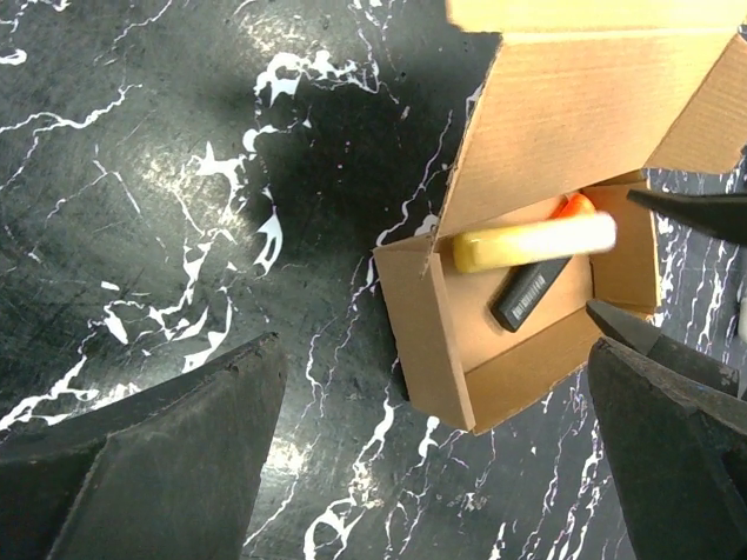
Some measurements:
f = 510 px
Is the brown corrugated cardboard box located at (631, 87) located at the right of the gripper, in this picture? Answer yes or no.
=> Yes
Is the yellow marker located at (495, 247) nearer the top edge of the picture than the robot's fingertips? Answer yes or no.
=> Yes
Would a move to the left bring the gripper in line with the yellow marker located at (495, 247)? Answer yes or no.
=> No
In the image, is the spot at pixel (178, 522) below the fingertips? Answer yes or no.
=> Yes
